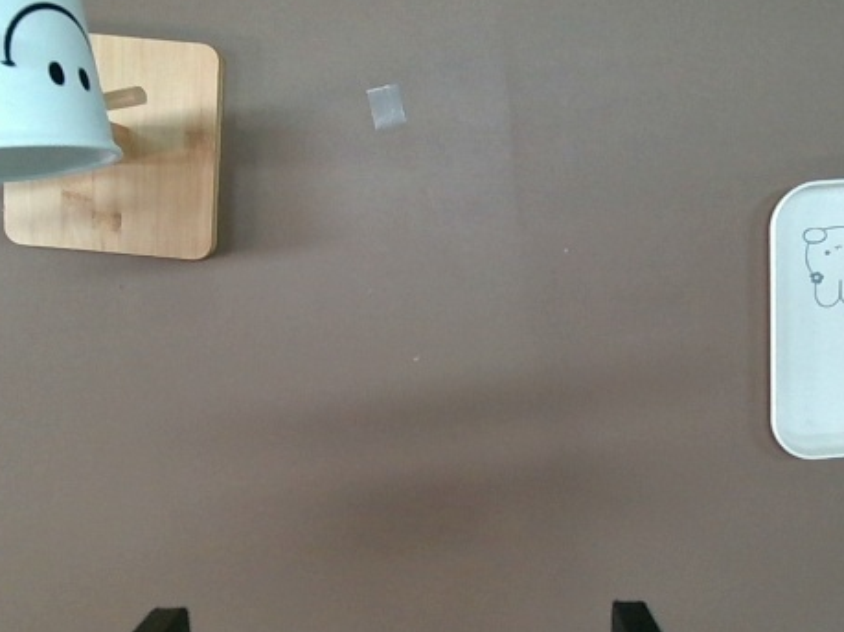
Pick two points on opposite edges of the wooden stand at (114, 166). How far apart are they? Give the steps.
True span ≈ 15.7 cm
Endpoints: (107, 250), (126, 38)
Span in pixels = sqrt((126 - 107)^2 + (250 - 38)^2) = 213 px
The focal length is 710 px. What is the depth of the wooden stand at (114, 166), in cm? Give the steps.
Distance from the camera = focal length * true span / span in pixels = 710 * 15.7 / 213 = 52.3 cm
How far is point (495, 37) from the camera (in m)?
0.53
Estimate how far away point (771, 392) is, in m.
0.57
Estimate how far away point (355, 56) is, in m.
0.53
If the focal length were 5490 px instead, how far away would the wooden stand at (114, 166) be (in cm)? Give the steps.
Distance from the camera = focal length * true span / span in pixels = 5490 * 15.7 / 213 = 404.7 cm
